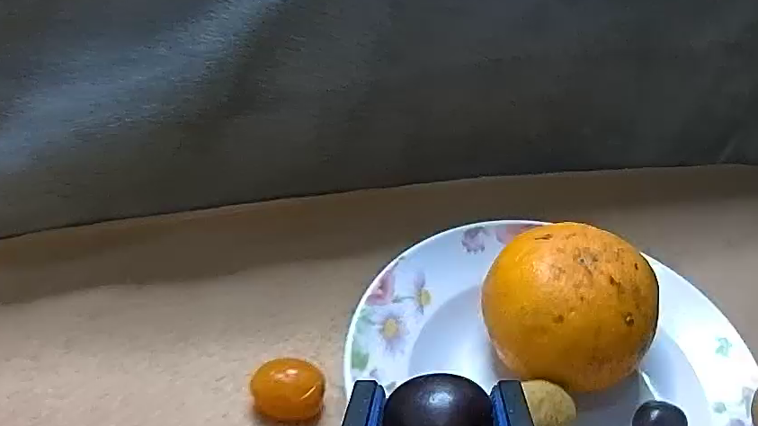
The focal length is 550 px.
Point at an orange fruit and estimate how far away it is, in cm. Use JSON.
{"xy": [571, 296], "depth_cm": 19.6}
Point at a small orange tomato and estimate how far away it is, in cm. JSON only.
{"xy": [286, 389], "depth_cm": 19.1}
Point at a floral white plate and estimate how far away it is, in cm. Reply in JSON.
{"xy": [415, 321], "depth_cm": 22.3}
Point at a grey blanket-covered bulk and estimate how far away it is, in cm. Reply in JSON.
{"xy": [266, 4], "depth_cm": 19.5}
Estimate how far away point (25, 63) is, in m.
0.168
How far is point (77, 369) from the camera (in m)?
0.192
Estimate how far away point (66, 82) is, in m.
0.180
